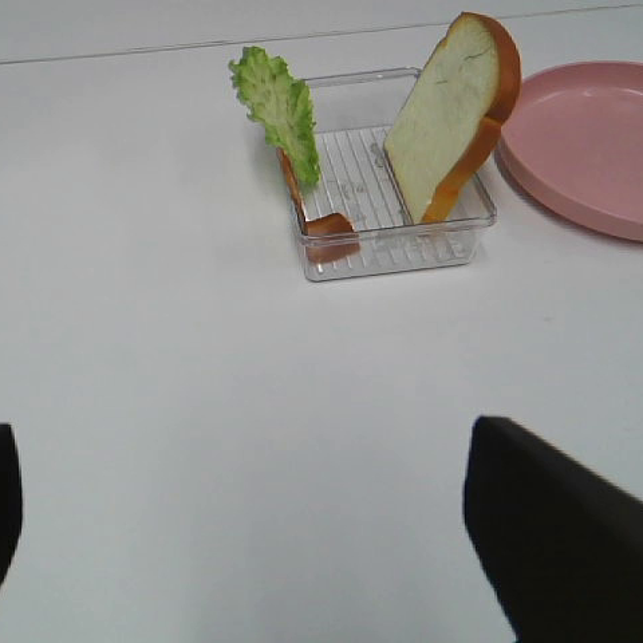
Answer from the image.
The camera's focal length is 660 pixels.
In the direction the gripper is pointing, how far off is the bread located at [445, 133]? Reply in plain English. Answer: Only counting the approach direction, the bread located at [445, 133] is forward of the fingertip plane by 0.376m.
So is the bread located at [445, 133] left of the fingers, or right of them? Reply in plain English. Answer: Horizontally, the bread located at [445, 133] is offset from the gripper to the right.
